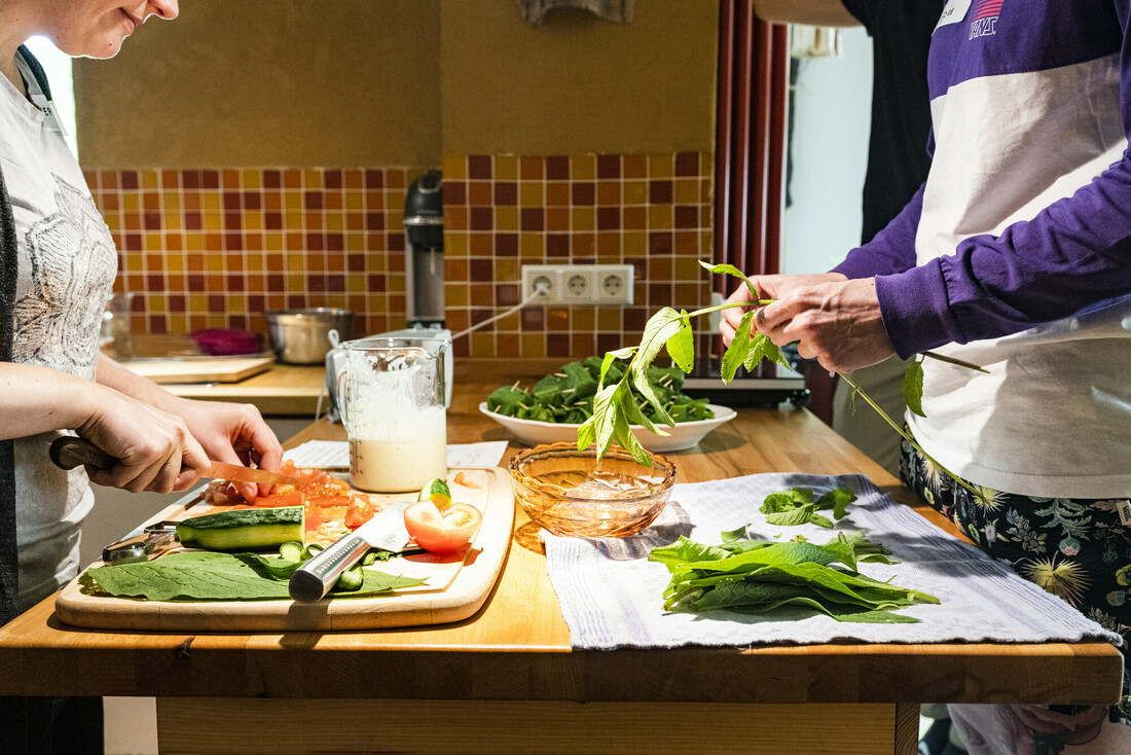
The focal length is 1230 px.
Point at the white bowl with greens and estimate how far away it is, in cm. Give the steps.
Position in the image: (577, 406)
Edge pixels: (479, 404), (733, 414)
Apparent size = √((733 - 479)² + (414 - 404)²) = 254 px
Physical size ≈ 33.3 cm
Distance = focal length · physical size / apparent size = 1230 · 33.3 / 254 = 161.3 cm
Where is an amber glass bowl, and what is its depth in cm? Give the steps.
Position in the image: (590, 489)
Edge pixels: (511, 482), (669, 496)
Apparent size = √((669 - 511)² + (496 - 482)²) = 159 px
Physical size ≈ 15.4 cm
Distance = focal length · physical size / apparent size = 1230 · 15.4 / 159 = 119.1 cm
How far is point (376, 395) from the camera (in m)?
1.31
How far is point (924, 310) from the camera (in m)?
1.11
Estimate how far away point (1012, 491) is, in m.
1.24
